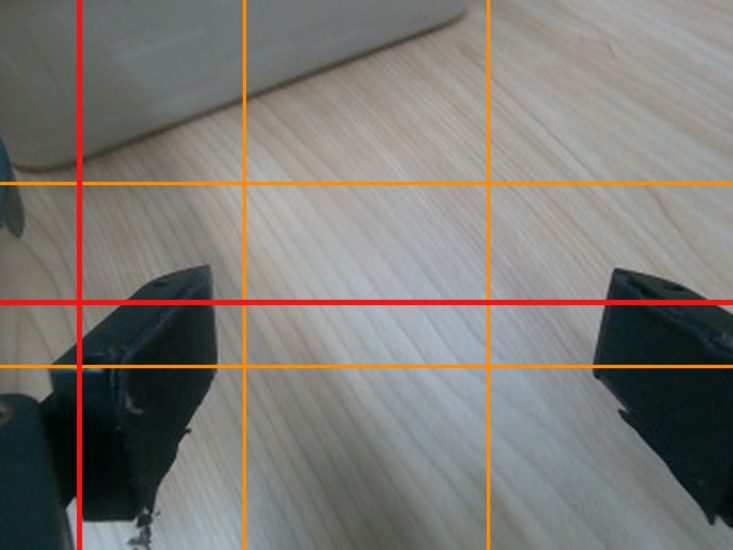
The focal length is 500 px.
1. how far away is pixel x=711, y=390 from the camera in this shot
about 0.069 meters
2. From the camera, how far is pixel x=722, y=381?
about 0.067 meters
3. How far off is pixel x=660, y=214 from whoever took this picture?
about 0.188 meters
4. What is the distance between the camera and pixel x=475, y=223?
about 0.187 meters
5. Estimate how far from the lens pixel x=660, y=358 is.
about 0.078 meters
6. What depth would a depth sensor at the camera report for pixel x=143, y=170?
about 0.206 meters
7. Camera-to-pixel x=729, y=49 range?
about 0.248 meters
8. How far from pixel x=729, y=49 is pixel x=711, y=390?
about 0.257 meters
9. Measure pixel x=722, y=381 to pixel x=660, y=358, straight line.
about 0.011 meters
